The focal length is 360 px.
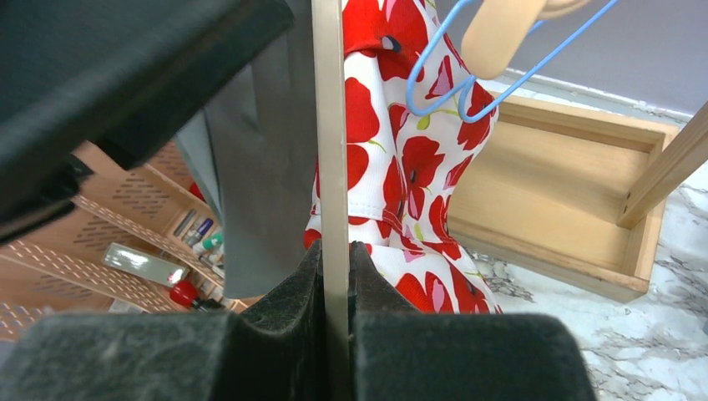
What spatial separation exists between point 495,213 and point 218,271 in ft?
1.398

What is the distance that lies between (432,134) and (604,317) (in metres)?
0.368

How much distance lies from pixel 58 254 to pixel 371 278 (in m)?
0.557

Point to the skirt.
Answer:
(401, 168)

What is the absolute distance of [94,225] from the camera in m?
0.527

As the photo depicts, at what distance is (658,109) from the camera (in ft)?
1.787

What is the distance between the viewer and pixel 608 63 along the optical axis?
535mm

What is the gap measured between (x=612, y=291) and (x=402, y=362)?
50.0 centimetres

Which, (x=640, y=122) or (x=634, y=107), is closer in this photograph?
(x=640, y=122)

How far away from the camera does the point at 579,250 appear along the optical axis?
1.543 feet

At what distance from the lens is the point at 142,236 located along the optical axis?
523 millimetres

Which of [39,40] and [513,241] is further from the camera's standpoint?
[513,241]

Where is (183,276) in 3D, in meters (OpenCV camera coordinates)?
(-0.264, 0.113, 0.550)

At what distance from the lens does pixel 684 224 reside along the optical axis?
0.461 meters

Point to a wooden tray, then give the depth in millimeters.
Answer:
(568,225), 487 millimeters

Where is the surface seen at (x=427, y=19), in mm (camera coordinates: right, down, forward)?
(40, -102, 200)

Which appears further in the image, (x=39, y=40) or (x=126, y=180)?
(x=126, y=180)

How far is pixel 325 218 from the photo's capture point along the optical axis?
0.092 meters

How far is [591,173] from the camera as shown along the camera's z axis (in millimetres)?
512
